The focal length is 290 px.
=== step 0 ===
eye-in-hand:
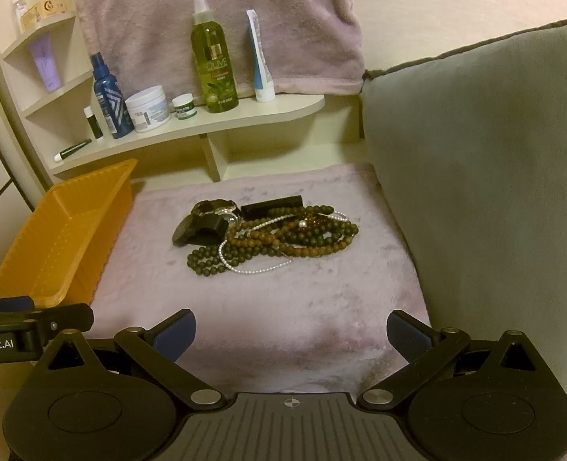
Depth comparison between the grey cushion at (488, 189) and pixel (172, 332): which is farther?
grey cushion at (488, 189)
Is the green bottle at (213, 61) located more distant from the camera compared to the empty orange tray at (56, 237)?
No.
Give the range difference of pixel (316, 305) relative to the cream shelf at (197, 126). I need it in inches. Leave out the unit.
-4.3
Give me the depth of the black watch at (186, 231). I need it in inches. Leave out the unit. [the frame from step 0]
12.6
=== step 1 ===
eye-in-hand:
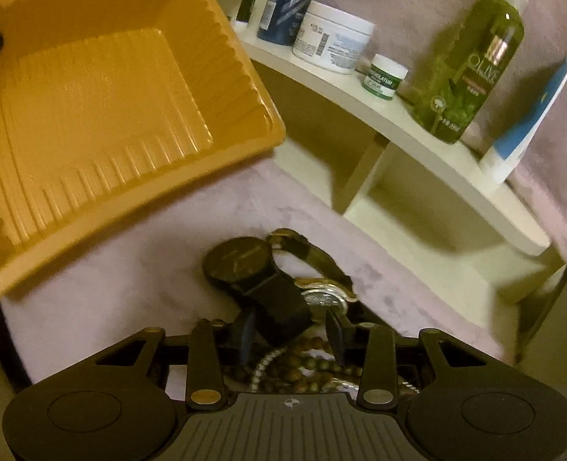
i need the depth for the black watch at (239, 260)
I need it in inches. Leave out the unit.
6.3
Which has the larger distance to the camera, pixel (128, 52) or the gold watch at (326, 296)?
pixel (128, 52)
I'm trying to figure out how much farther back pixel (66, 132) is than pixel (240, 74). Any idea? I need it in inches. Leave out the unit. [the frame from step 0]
2.3
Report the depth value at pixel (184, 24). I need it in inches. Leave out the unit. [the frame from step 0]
12.7
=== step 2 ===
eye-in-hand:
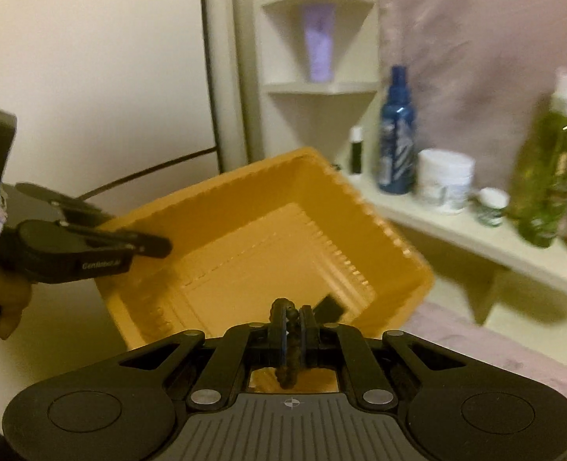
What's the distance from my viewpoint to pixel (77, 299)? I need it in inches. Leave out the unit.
18.1
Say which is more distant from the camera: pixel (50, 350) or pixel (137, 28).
pixel (50, 350)
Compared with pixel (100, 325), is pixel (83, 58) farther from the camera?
No.
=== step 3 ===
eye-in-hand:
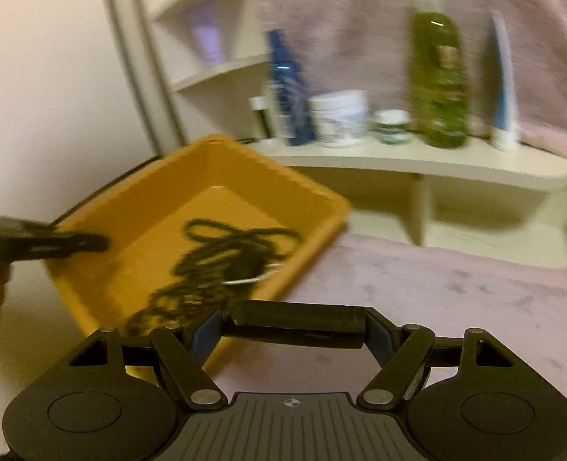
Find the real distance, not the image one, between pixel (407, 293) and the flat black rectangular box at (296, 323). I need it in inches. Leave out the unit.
5.9
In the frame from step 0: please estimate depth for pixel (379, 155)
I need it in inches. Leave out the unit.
12.7
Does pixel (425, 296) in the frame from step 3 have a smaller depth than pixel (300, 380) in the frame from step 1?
No.
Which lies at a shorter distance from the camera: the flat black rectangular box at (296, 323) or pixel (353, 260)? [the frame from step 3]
flat black rectangular box at (296, 323)
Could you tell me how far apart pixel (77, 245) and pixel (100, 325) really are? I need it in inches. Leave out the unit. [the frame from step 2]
20.2
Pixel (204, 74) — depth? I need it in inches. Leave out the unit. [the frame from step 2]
19.3
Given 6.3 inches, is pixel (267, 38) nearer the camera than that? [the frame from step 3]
No.
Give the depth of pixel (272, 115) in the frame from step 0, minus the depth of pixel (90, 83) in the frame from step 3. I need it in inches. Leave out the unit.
-3.2
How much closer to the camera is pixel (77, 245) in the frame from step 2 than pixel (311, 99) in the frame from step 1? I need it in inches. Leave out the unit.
6.7
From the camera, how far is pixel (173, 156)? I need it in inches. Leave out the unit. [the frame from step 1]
9.0
